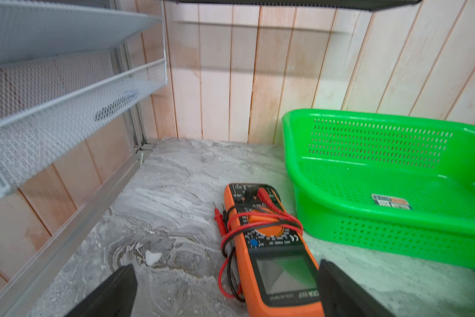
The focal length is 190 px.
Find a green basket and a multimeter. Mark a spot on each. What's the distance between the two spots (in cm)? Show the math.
Green basket: pixel (357, 156), depth ~ 39.7 cm
Multimeter: pixel (276, 263), depth ~ 19.3 cm
Offset across the image ~ 24.2 cm
Depth offset = 39.7 - 19.3 = 20.4 cm
Total distance = sqrt(offset across the image**2 + depth offset**2) = sqrt(24.2**2 + 20.4**2) = 31.7 cm
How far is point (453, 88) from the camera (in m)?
0.392
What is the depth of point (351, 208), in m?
0.187
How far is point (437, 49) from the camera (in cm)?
36.6
